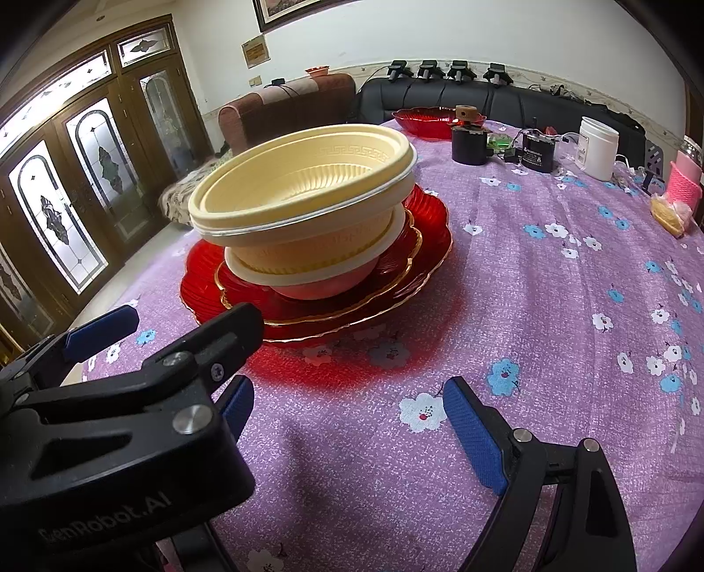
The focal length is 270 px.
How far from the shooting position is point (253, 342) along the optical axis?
9.4 centimetres

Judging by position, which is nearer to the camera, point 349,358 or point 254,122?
point 349,358

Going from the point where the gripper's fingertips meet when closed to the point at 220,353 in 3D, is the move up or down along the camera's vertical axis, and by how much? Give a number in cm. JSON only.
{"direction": "up", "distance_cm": 2.2}

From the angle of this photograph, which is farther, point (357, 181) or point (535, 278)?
point (535, 278)

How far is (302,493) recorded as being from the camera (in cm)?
10.7

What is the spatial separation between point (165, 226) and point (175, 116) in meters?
1.310

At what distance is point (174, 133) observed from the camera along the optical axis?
2.107m

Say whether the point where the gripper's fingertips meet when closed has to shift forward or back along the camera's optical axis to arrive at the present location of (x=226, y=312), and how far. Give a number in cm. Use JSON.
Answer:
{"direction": "back", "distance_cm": 4.4}

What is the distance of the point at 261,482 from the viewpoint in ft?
0.364

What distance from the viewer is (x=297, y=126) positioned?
1229 millimetres

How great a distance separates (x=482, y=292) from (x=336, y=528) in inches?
6.84

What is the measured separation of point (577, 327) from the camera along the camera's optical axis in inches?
5.57

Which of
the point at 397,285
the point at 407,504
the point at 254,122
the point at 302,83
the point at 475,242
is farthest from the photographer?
the point at 302,83

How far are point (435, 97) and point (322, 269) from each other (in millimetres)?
1504

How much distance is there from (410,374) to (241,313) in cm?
9.8

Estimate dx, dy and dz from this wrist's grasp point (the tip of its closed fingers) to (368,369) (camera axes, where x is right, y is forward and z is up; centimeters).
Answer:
(1.0, 2.2, -0.1)

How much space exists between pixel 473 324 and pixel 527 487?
12.4cm

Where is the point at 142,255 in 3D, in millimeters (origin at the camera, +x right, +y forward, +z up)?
(-2023, 2072, 470)

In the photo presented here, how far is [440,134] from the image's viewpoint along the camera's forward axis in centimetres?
41.9

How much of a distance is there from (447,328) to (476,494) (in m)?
0.102

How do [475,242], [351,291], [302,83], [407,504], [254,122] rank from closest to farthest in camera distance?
[407,504]
[351,291]
[475,242]
[254,122]
[302,83]

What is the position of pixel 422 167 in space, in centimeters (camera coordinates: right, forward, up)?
(10.3, 32.9, 18.7)

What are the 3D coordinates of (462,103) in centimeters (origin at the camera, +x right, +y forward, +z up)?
(59.0, 102.2, 103.2)

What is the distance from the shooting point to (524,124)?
90.3cm

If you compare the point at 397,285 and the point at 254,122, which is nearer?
the point at 397,285

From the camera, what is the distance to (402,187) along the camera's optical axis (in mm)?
123

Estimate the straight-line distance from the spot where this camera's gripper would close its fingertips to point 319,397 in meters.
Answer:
0.026
